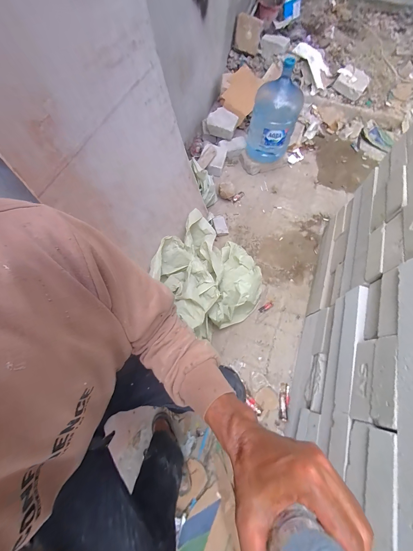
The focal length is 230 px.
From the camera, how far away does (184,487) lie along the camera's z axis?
811 millimetres

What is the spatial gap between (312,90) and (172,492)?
2.444m

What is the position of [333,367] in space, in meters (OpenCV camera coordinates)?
(0.405, 0.292, 0.717)

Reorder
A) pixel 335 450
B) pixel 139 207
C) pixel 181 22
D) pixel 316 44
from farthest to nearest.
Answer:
pixel 316 44 > pixel 181 22 > pixel 139 207 > pixel 335 450

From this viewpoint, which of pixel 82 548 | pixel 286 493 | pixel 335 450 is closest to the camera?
pixel 286 493

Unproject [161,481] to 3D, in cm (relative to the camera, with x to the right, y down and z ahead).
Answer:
(-12.6, 57.7, 63.0)

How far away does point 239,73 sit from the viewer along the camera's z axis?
1628mm

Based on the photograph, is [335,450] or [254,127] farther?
[254,127]

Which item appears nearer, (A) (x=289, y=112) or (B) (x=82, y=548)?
(B) (x=82, y=548)

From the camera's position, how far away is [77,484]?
0.447 m

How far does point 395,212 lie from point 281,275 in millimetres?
569

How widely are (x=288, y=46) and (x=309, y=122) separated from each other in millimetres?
625

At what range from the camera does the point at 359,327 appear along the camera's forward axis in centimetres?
66.0

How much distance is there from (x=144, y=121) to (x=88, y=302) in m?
0.814

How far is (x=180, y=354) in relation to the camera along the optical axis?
33.5 cm

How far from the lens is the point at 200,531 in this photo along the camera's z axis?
2.527 feet

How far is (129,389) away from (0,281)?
1.505ft

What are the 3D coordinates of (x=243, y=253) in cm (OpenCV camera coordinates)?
(19.4, -11.7, 119.0)

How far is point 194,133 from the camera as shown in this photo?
5.232 feet

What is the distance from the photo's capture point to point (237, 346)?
3.404 feet

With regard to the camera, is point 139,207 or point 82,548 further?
point 139,207

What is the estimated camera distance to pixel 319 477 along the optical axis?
0.195 meters

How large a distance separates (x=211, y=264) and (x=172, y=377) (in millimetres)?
731
